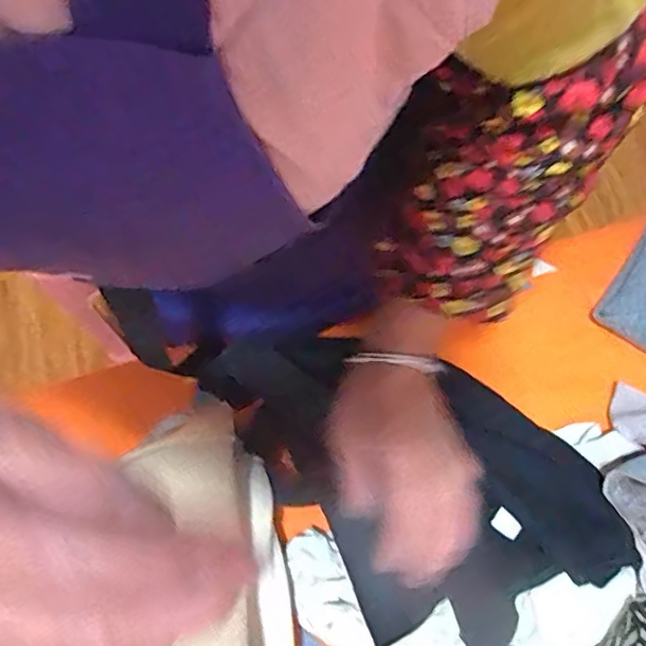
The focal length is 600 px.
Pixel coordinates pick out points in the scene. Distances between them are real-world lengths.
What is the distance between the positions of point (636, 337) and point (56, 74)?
1.706 feet

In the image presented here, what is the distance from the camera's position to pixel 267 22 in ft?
0.467

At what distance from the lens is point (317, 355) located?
0.535 metres

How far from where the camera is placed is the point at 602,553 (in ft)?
1.273

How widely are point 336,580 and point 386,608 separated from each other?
0.062 metres

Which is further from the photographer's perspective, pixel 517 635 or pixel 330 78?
pixel 517 635

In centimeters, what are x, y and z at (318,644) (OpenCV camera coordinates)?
(-0.3, 26.9, 48.2)

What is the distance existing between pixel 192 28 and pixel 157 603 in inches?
5.41

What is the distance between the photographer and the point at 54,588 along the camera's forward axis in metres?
0.152

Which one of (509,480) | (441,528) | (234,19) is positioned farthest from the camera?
(509,480)

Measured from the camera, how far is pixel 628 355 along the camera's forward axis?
1.816 ft

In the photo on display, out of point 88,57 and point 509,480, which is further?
point 509,480

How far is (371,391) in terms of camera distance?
363 mm

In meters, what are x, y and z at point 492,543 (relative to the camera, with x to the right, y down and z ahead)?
(0.126, 0.165, 0.419)

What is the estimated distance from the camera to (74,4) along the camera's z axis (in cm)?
14.2

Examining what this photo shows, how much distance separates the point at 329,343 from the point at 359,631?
240 millimetres

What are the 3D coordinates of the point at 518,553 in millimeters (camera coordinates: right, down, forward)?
(143, 169, 410)

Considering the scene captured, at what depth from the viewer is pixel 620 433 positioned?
0.500 meters

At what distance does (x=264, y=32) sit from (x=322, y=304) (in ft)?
1.238

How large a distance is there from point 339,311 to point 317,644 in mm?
280

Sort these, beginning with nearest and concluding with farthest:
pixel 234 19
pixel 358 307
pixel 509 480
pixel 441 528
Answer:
pixel 234 19 < pixel 441 528 < pixel 509 480 < pixel 358 307

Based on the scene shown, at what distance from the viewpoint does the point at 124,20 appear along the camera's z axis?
0.464ft

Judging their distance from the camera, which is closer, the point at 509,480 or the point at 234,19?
the point at 234,19
